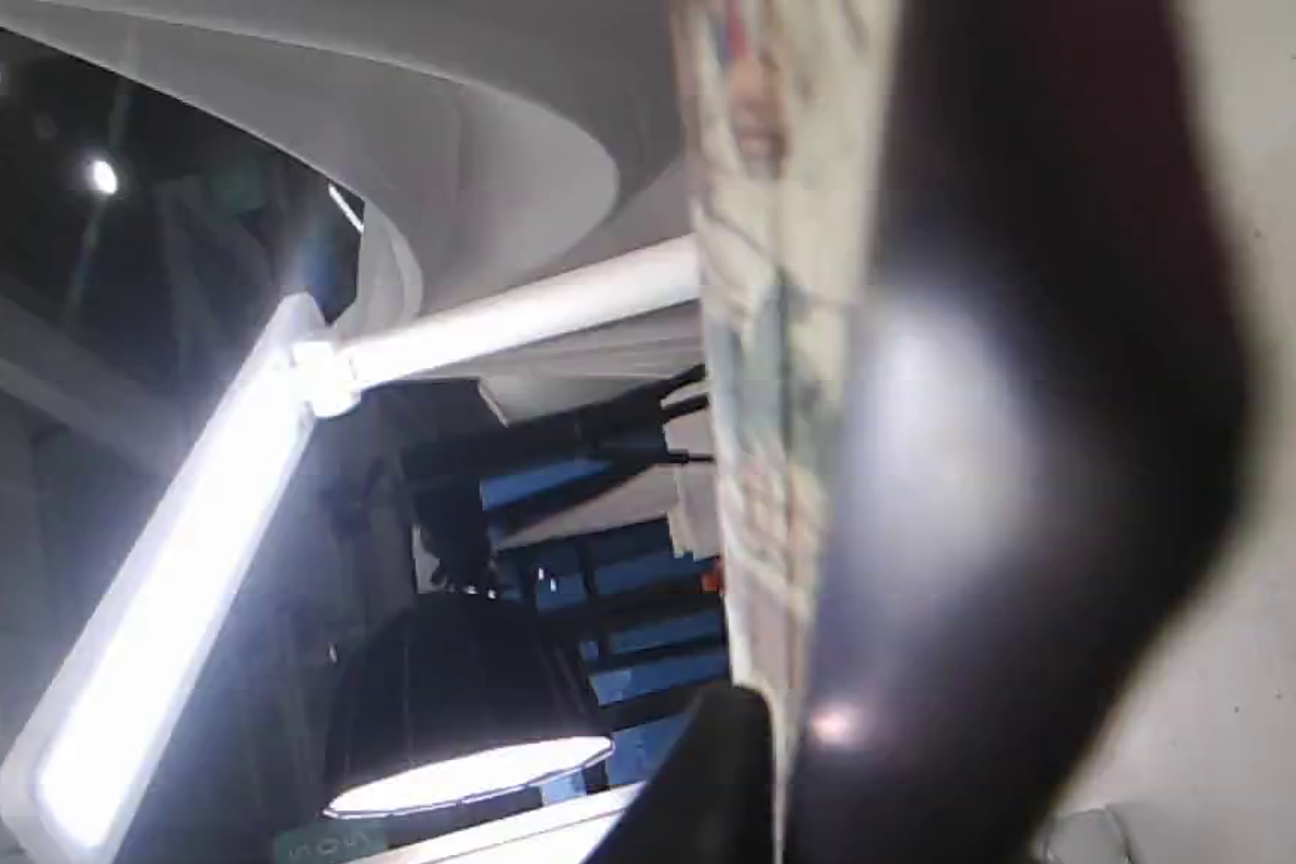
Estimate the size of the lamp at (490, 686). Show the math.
True size ≈ 69.0 cm
Edges: (330, 727), (581, 664)
Size in the image = √((581 − 330)² + (727 − 664)²) = 259 px
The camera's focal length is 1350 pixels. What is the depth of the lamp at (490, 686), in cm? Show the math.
Depth = focal length × true size / size in the image = 1350 × 69.0 / 259 = 359.7 cm
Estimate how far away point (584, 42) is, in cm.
193.0
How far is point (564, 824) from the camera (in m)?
3.94
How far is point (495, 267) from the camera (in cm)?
245.8
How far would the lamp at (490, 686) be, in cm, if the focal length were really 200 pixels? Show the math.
Depth = focal length × true size / size in the image = 200 × 69.0 / 259 = 53.3 cm
